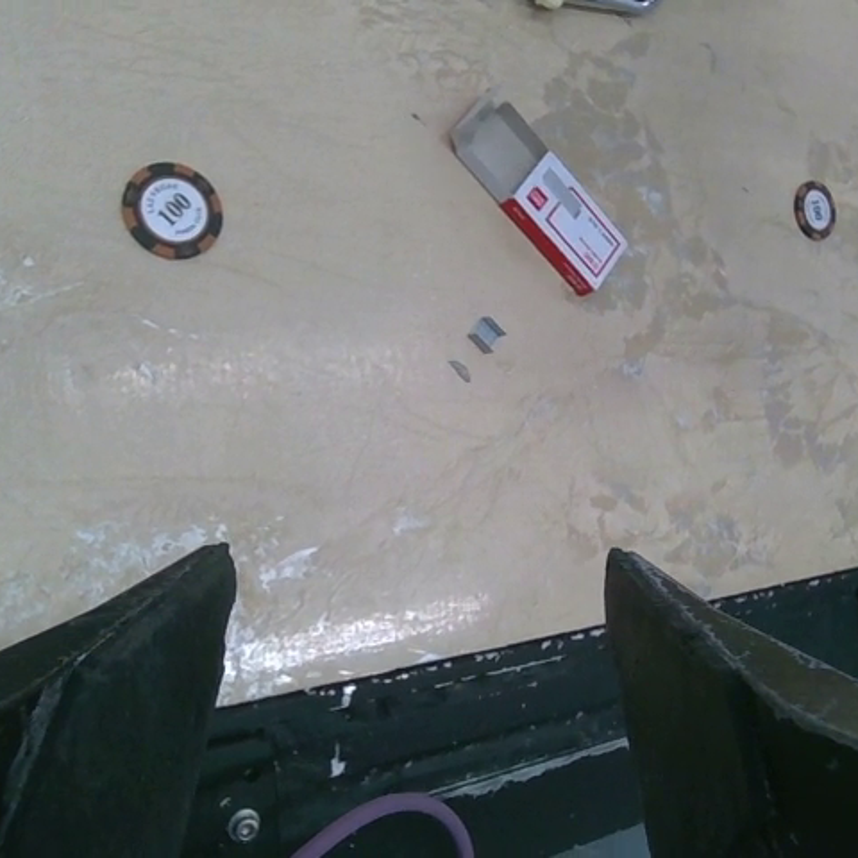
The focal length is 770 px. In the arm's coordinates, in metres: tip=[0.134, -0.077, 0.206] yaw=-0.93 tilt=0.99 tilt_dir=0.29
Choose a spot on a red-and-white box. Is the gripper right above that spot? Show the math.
Red-and-white box: pixel (540, 195)
Where the gripper would land: (215, 515)
Gap right in the image ≈ 0.153 m
Gap up in the image ≈ 0.160 m
Image right, in the arm's axes = (cos(yaw), sin(yaw)) = (cos(-0.93), sin(-0.93)) = (0.598, -0.802)
Image up, in the arm's axes = (-sin(yaw), cos(yaw)) = (0.802, 0.598)
Move = gap right × image right + gap up × image up = 0.153 × (0.598, -0.802) + 0.160 × (0.802, 0.598) = (0.220, -0.027) m
New position = tip + move = (0.134, -0.077) + (0.220, -0.027) = (0.354, -0.104) m
Distance to move = √(0.220² + (-0.027)²) = 0.222 m
Lined up (within 0.02 m)? 0.222 ≥ 0.02, so no
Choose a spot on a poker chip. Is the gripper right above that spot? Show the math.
Poker chip: pixel (172, 204)
Where the gripper would land: (215, 515)
Gap right in the image ≈ -0.022 m
Gap up in the image ≈ 0.128 m
Image right, in the arm's axes = (cos(yaw), sin(yaw)) = (cos(-0.93), sin(-0.93)) = (0.598, -0.802)
Image up, in the arm's axes = (-sin(yaw), cos(yaw)) = (0.802, 0.598)
Move = gap right × image right + gap up × image up = -0.022 × (0.598, -0.802) + 0.128 × (0.802, 0.598) = (0.090, 0.094) m
New position = tip + move = (0.134, -0.077) + (0.090, 0.094) = (0.224, 0.017) m
Distance to move = √(0.090² + 0.094²) = 0.130 m
Lined up (within 0.02 m)? 0.130 ≥ 0.02, so no
